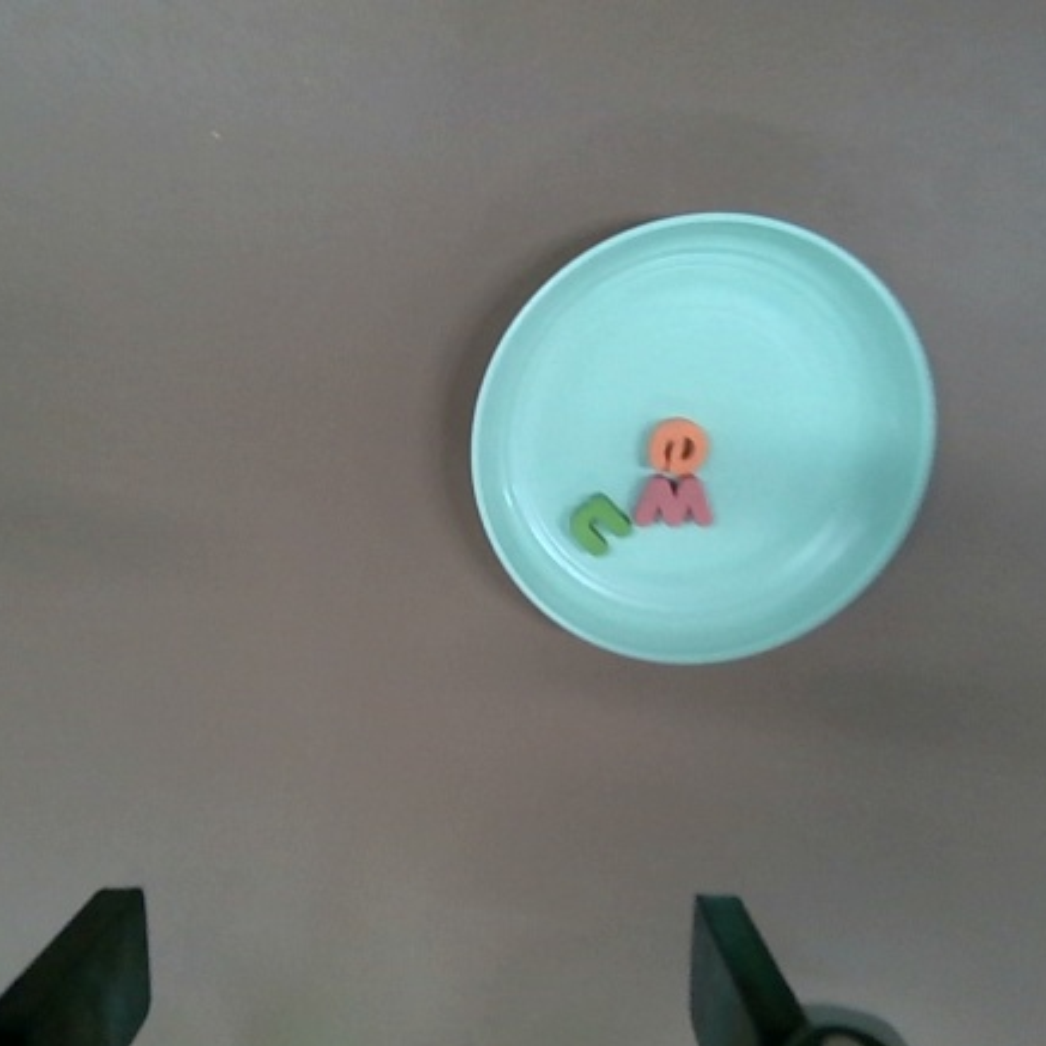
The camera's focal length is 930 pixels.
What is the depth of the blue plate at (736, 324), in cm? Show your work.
Actual size: about 19.7 cm
Edge pixels: (475, 438), (932, 438)
Size in pixels = 932 - 475 = 457 px
Depth = focal length * actual size / size in pixels = 930 * 19.7 / 457 = 40.1 cm
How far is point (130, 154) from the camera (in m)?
0.386
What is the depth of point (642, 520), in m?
0.431
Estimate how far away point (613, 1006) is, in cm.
55.4
